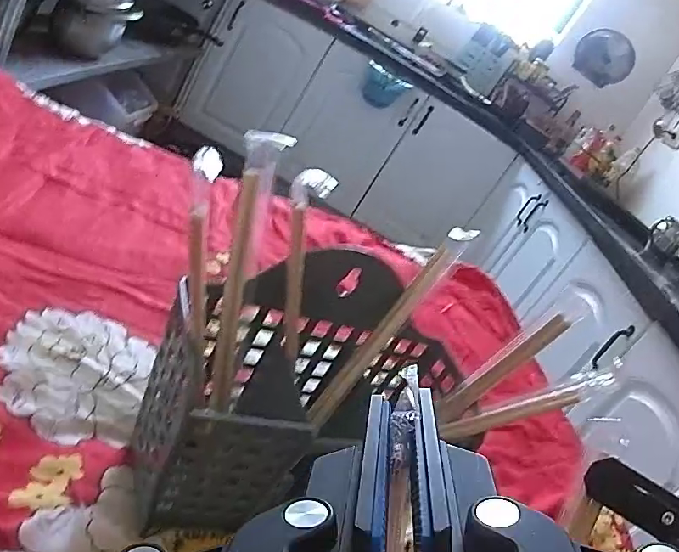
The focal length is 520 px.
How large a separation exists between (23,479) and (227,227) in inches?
13.71

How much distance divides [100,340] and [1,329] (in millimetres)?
70

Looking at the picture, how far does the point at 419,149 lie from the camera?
6.299 ft

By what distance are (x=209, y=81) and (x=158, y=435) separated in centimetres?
189.3

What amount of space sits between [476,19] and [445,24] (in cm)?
16.1

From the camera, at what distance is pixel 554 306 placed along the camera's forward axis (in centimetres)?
117.0

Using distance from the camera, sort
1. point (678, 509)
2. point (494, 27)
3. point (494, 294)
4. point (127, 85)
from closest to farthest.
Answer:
1. point (678, 509)
2. point (494, 294)
3. point (127, 85)
4. point (494, 27)

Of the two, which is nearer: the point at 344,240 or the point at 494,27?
the point at 344,240

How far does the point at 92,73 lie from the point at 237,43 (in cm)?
79.8

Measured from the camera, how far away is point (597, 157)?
78.10 inches

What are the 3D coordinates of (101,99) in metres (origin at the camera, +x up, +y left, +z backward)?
(0.498, 0.684, -1.324)

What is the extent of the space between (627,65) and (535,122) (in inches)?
23.18

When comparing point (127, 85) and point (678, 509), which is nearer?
point (678, 509)

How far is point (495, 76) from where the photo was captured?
2.229 meters

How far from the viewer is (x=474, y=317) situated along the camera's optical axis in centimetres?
66.5

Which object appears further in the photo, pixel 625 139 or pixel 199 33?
pixel 625 139

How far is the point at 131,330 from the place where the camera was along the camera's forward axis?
349 millimetres

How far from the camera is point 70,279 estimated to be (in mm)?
355

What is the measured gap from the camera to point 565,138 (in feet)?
7.222

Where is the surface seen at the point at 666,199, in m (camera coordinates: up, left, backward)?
(0.310, -1.258, -1.733)

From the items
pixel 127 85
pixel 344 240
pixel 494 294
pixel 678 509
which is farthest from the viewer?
pixel 127 85

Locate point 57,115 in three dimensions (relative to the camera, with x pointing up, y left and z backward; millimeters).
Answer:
(182, 324, -516)

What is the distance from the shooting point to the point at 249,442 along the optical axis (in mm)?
220
